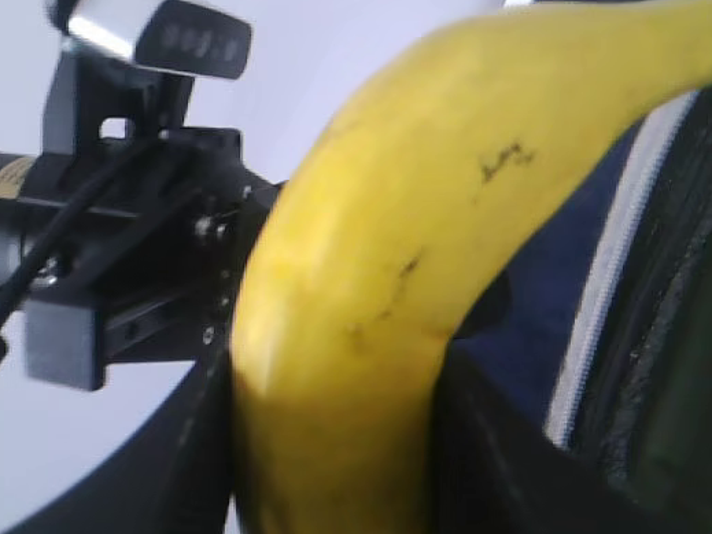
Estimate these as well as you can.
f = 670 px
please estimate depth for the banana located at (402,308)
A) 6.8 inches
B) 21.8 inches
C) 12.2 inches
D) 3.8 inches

D

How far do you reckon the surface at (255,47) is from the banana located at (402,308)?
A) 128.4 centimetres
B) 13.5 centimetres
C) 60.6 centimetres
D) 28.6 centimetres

C

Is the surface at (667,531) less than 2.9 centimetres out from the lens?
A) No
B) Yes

A

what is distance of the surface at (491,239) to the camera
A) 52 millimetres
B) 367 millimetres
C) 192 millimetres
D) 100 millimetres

D

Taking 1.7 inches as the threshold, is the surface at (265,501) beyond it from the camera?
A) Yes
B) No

A

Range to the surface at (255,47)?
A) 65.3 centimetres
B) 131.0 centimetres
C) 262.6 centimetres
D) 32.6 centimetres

A

